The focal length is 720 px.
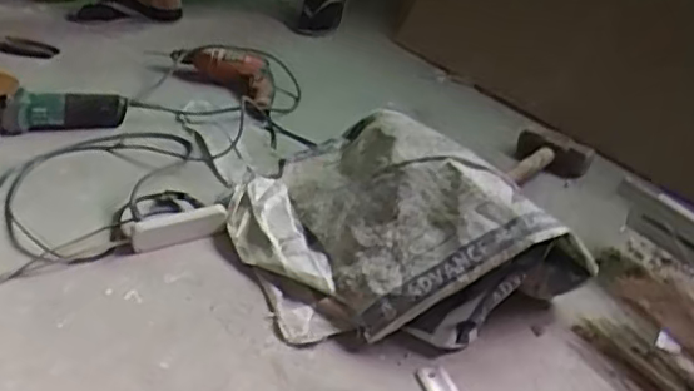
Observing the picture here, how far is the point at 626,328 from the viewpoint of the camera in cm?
104.1

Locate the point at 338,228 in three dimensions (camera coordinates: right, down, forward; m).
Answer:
(-0.012, 0.050, 1.096)

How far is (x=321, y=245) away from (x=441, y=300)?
8.69 inches

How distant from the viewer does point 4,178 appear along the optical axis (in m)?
1.211

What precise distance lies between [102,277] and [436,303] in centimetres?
46.9

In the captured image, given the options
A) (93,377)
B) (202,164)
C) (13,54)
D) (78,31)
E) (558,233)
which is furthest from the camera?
(78,31)

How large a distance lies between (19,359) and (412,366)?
49.2cm

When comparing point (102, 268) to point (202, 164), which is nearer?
point (102, 268)

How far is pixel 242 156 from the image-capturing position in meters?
1.396

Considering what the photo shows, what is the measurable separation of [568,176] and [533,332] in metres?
0.473

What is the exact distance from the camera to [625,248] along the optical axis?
4.092ft

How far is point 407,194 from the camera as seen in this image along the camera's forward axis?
1.076m

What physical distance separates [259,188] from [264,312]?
0.245 m

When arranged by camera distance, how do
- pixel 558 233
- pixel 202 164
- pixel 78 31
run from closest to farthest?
pixel 558 233 → pixel 202 164 → pixel 78 31

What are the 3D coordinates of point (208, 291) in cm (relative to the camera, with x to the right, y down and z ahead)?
(-19.6, 13.6, 102.1)

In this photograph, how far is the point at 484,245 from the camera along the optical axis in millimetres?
967

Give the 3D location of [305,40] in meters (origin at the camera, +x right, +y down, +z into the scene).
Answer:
(-0.109, -0.402, 1.871)

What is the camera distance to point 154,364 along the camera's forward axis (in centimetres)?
89.6

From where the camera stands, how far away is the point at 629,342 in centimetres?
102.6

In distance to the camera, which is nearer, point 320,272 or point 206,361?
point 206,361

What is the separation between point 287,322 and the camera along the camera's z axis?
38.41 inches

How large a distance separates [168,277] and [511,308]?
493 millimetres

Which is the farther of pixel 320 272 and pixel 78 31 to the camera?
pixel 78 31
